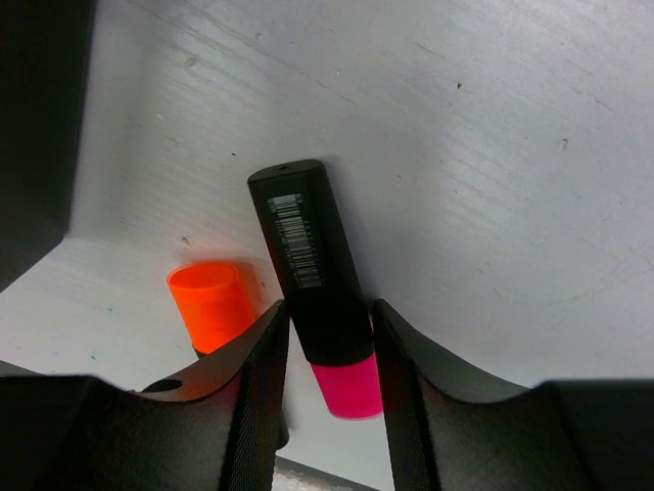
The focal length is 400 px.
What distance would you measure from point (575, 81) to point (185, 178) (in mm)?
115

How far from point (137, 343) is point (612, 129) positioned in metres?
0.190

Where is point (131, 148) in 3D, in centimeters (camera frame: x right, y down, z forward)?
(-6.4, -3.2, 12.4)

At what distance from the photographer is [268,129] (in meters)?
0.117

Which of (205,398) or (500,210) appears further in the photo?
(500,210)

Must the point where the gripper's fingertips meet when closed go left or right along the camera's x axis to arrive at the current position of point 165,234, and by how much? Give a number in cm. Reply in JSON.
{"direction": "left", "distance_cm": 5.9}

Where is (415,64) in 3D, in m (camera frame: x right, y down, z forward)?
(0.021, -0.048, 0.103)

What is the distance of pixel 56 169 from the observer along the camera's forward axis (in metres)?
0.115

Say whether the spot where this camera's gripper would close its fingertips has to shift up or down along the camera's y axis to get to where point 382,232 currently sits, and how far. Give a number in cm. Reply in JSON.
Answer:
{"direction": "up", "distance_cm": 2.4}

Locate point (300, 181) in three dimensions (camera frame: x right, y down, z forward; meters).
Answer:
(-0.010, -0.020, 0.112)

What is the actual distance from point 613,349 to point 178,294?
0.528ft

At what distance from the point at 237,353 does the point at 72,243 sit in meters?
0.096

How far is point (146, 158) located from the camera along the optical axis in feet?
0.412

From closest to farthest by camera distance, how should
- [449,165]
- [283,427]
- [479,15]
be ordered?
[479,15] < [449,165] < [283,427]

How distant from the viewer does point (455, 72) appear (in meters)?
0.103

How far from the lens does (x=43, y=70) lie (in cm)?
9.1

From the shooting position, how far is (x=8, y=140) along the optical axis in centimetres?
9.0

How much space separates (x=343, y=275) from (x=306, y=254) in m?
0.014

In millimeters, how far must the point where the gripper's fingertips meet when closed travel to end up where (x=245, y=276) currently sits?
33

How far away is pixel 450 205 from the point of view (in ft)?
0.408

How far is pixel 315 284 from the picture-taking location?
0.128m

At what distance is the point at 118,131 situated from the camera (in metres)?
0.121

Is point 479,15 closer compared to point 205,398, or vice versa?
point 205,398

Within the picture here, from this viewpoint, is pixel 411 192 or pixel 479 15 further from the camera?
pixel 411 192

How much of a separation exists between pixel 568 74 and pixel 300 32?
0.226ft

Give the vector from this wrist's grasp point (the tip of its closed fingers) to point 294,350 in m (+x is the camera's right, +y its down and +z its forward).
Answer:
(-0.015, 0.023, 0.019)

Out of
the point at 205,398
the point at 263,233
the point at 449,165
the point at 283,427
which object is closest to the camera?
the point at 205,398
